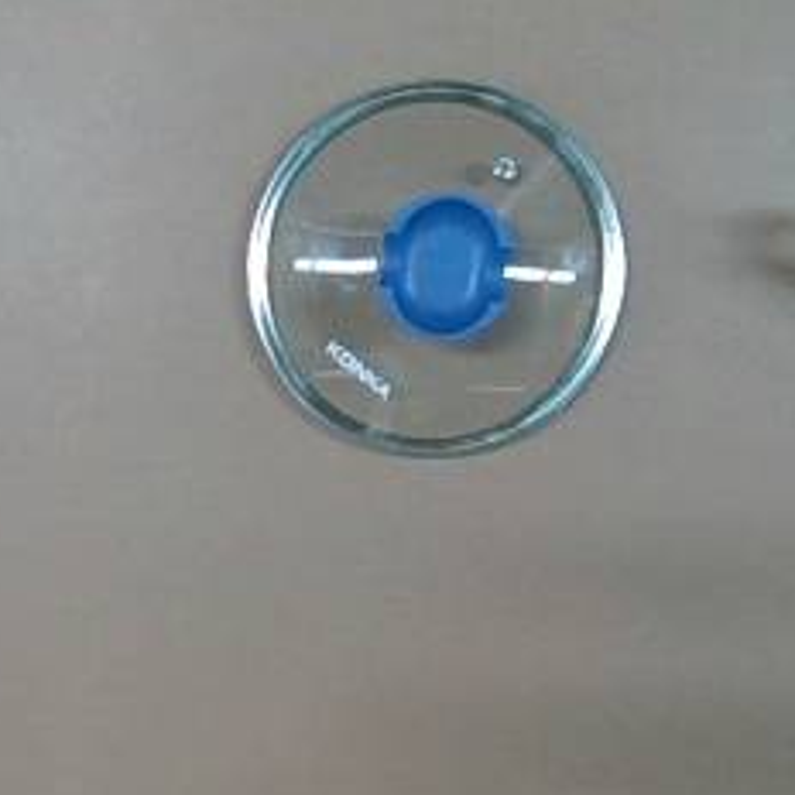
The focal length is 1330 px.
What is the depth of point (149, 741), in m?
0.658
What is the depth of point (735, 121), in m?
0.610
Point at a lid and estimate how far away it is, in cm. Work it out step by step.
Position in the image: (436, 241)
Endpoints: (248, 268), (625, 268)
Span in pixels = 625 - 248 = 377 px
Actual span ~ 17.6 cm
Distance from the camera = focal length * actual span / span in pixels = 1330 * 17.6 / 377 = 62.1 cm
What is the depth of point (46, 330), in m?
0.636
